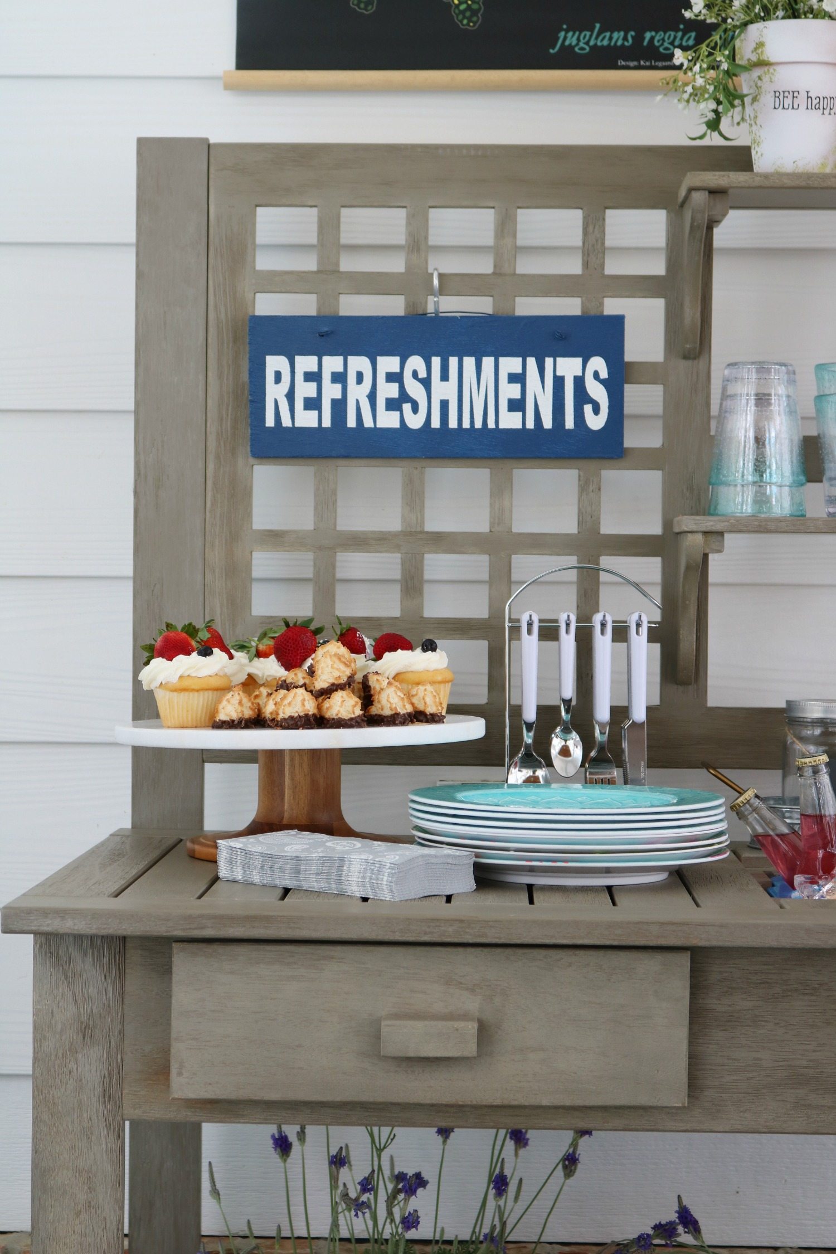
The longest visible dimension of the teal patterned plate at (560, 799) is 0.26m.
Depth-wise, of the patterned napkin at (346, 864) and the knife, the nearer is the patterned napkin.
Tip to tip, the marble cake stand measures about 0.31m.
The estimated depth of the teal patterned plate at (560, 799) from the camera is 1.50m.
